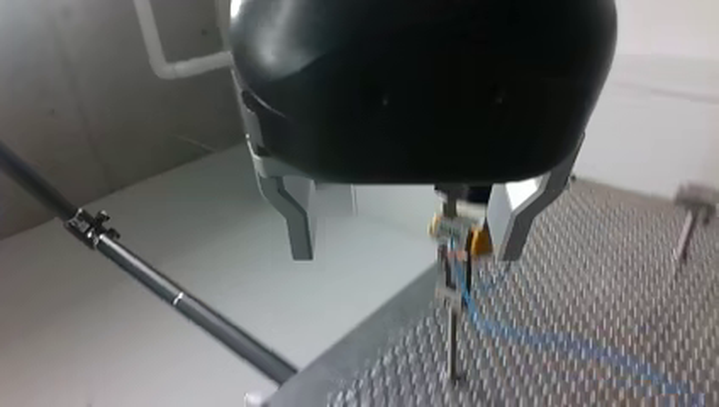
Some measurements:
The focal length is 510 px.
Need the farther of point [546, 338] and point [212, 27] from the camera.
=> point [212, 27]
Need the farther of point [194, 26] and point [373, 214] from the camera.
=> point [194, 26]
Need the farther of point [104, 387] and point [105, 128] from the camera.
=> point [105, 128]
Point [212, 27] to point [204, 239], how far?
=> roughly 1.16 m
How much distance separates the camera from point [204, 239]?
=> roughly 2.09 m
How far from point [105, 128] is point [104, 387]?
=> roughly 1.32 m
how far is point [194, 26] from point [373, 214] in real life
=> roughly 1.33 m
